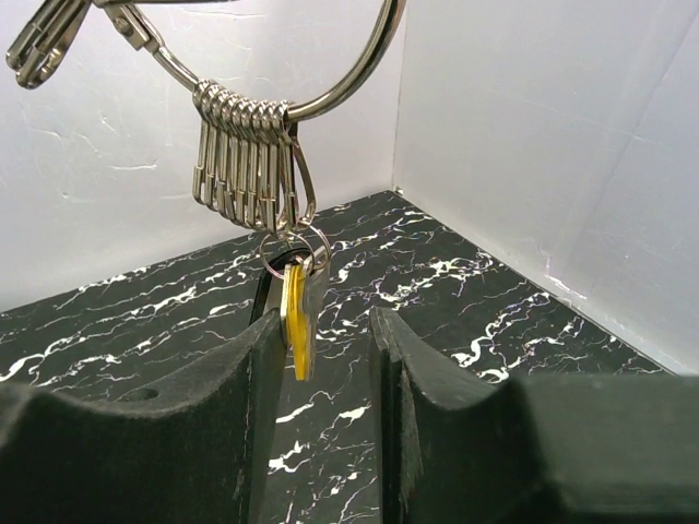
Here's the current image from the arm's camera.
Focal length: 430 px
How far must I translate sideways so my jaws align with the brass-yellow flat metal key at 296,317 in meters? Left: 0.009m
